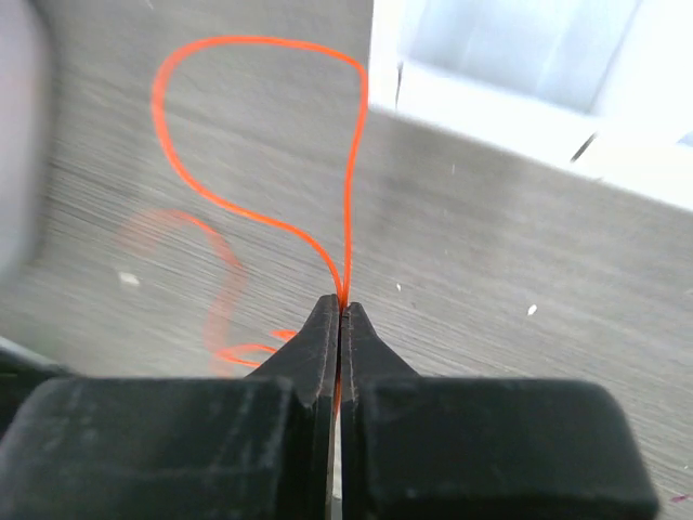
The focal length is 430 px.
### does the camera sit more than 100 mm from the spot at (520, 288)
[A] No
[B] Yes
B

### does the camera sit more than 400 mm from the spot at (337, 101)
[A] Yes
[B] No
B

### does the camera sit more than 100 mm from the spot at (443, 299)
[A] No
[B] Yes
B

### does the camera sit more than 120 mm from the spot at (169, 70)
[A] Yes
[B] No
A

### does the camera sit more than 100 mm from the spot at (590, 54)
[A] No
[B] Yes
B

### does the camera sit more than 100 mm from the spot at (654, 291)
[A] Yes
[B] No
A

